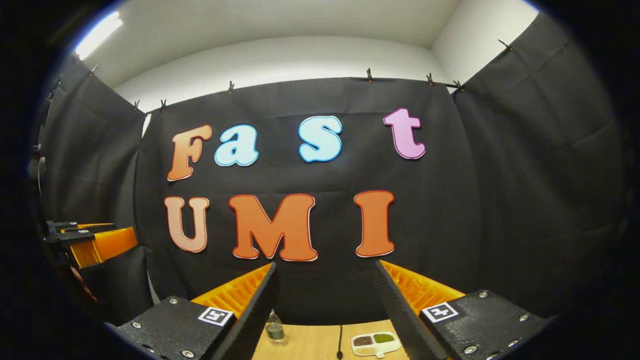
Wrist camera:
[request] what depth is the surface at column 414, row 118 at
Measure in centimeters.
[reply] around 75.0 centimeters
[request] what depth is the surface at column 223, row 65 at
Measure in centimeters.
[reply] around 148.6 centimeters
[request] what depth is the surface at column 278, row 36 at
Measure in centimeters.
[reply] around 157.2 centimeters
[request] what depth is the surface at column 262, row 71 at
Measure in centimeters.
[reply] around 149.5 centimeters
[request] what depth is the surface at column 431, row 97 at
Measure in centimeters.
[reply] around 80.9 centimeters
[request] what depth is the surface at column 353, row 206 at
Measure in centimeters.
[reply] around 67.2 centimeters
